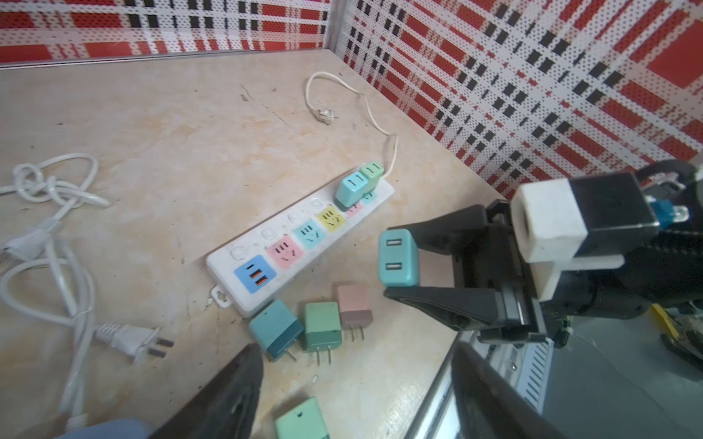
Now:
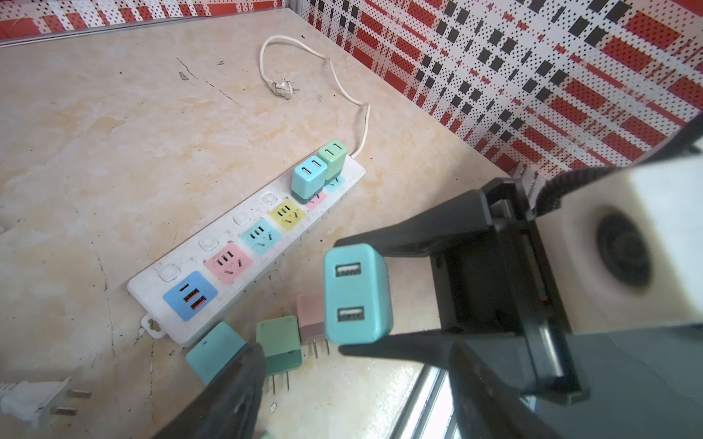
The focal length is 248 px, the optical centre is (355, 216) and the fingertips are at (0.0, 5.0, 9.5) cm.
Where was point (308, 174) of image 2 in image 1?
[353, 185]
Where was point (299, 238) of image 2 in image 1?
[339, 239]
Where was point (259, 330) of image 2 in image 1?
[308, 310]
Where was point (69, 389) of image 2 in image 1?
[158, 336]
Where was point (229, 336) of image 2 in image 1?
[284, 311]
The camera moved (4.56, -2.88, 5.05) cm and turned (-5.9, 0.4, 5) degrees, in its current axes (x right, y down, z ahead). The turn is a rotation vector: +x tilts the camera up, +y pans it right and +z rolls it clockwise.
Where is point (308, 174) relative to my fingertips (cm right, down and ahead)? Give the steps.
Same point in image 1: (353, 185)
Lens distortion: small
Corrected for the turn = (353, 185) rotated by (5.9, -0.4, -5) degrees = (347, 159)
Parallax in x = 347 - 308 = 39 px
Pixels from centre = 347 - 355 = -8 px
Depth = (focal length · move right - pixels from centre · move ahead) / parallax = (248 · 4.56 - (-8) · 5.05) / 39 = (1130.88 - (-40.4)) / 39 = 1171.28 / 39 = 30.0 cm
Right of the camera ≈ -5.6 cm
Down from the camera ≈ -4.8 cm
From the fingertips = (right, down, depth) - fingertips = (-5.6, -4.8, 30.0) - (0.0, 5.0, 9.5) = (-5.6, -9.8, 20.5) cm
Would closing now pinch that exact spot? no
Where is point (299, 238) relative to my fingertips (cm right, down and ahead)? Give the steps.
Same point in image 1: (339, 239)
Lens distortion: small
Corrected for the turn = (339, 239) rotated by (5.9, -0.4, -5) degrees = (338, 215)
Parallax in x = 338 - 299 = 39 px
Pixels from centre = 338 - 355 = -17 px
Depth = (focal length · move right - pixels from centre · move ahead) / parallax = (248 · 4.56 - (-17) · 5.05) / 39 = (1130.88 - (-85.85)) / 39 = 1216.73 / 39 = 31.2 cm
Right of the camera ≈ -7.0 cm
Down from the camera ≈ 2.6 cm
From the fingertips = (right, down, depth) - fingertips = (-7.0, 2.6, 31.2) - (0.0, 5.0, 9.5) = (-7.0, -2.4, 21.7) cm
Would closing now pinch that exact spot? no
